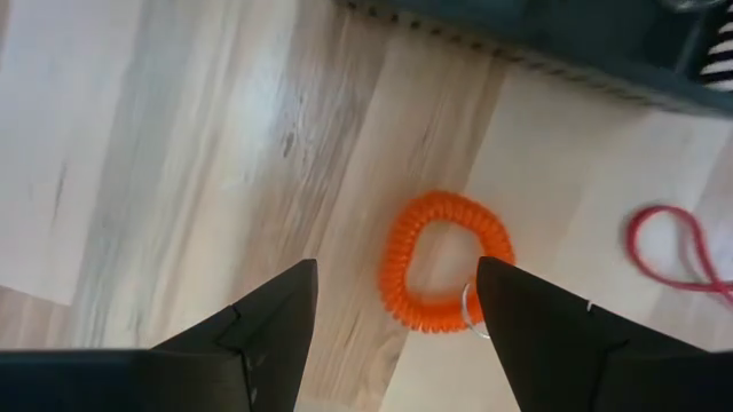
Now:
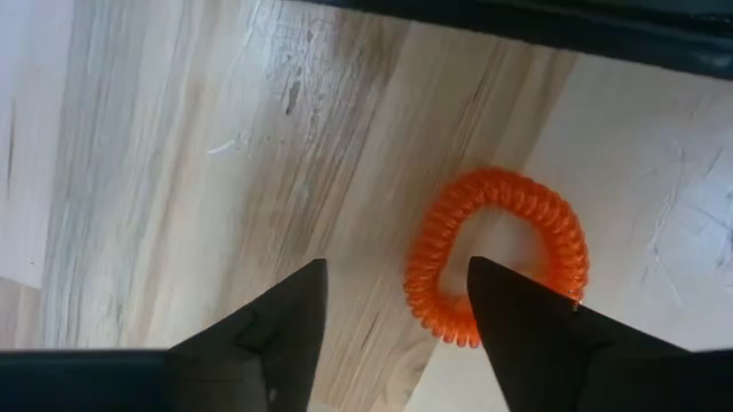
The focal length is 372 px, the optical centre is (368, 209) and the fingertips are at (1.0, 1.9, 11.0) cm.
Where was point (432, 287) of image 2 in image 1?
[400, 285]
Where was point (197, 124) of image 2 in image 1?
[214, 165]
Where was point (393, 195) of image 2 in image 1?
[366, 214]
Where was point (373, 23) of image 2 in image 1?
[348, 89]
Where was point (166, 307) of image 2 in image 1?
[180, 317]
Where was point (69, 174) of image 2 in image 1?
[107, 207]
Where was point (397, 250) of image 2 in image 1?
[372, 257]
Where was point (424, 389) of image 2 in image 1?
[400, 378]
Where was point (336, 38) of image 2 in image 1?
[321, 100]
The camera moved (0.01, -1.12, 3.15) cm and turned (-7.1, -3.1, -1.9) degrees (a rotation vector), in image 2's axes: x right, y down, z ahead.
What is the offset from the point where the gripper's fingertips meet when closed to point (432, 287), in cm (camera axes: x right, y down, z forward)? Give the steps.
Match in image 1: (400, 285)
Lens distortion: small
Corrected for the turn = (400, 285) rotated by (7.1, 3.1, 1.9) degrees = (418, 240)
Shift in y = 240 - 287 = -47 px
Pixels from centre = 240 - 209 = 31 px
Depth = (focal length * move down - pixels from centre * move ahead) / shift = (372 * (-1.12) - 31 * 3.15) / (-47) = (-416.64 - 97.65) / (-47) = -514.29 / (-47) = 10.9 cm
Right of the camera = (x - centre x) * depth / focal length = (432 - 368) * 10.9 / 372 = 1.9 cm
Down from the camera = (y - centre y) * depth / focal length = (287 - 209) * 10.9 / 372 = 2.3 cm
From the fingertips = (right, down, depth) - fingertips = (1.9, 2.3, 10.9) - (1.0, 1.9, 11.0) = (0.9, 0.4, -0.1) cm
Is that point where the fingertips would close? yes
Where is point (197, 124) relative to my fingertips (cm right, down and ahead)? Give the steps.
Match in image 1: (214, 165)
Lens distortion: small
Corrected for the turn = (214, 165) rotated by (7.1, 3.1, 1.9) degrees = (236, 114)
Shift in x = 236 - 197 = 39 px
Pixels from centre = 236 - 368 = -132 px
Depth = (focal length * move right - pixels from centre * move ahead) / shift = (372 * 0.01 - (-132) * 3.15) / 39 = (3.72 - (-415.8)) / 39 = 419.52 / 39 = 10.8 cm
Right of the camera = (x - centre x) * depth / focal length = (197 - 368) * 10.8 / 372 = -5.0 cm
Down from the camera = (y - centre y) * depth / focal length = (124 - 209) * 10.8 / 372 = -2.5 cm
From the fingertips = (right, down, depth) - fingertips = (-5.0, -2.5, 10.8) - (1.0, 1.9, 11.0) = (-6.0, -4.4, -0.2) cm
Is that point where the fingertips would close? no
